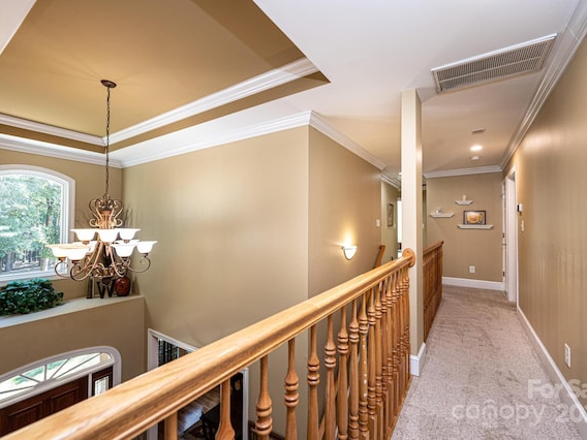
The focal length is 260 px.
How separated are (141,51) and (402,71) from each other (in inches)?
78.6

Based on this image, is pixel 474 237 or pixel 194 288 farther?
pixel 474 237

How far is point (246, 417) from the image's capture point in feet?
9.99

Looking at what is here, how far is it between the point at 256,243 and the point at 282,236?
37 cm

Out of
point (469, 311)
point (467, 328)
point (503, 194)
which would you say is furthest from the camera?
point (503, 194)

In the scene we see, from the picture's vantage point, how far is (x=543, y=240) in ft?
7.41

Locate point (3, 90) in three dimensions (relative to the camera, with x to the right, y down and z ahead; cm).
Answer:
(-285, -128, 273)

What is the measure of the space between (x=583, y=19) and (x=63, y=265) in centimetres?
604

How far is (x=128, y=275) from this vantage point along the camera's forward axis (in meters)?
4.66

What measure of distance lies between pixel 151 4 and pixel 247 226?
81.2 inches

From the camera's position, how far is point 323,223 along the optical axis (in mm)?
2937

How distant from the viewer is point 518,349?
2476mm

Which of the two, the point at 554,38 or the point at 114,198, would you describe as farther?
the point at 114,198

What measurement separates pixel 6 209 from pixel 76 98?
2030mm

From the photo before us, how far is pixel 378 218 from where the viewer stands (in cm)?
466

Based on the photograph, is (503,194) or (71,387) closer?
(71,387)

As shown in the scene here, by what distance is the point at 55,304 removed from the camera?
383 cm

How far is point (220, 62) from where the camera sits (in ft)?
7.12

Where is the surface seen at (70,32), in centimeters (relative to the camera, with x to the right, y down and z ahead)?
(-154, -130, 190)

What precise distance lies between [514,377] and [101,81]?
4.37m

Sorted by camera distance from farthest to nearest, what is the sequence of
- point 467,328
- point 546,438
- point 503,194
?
point 503,194 → point 467,328 → point 546,438

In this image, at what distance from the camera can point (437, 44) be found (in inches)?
66.0

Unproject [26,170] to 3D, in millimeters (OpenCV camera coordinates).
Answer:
(-3633, -670, 3761)
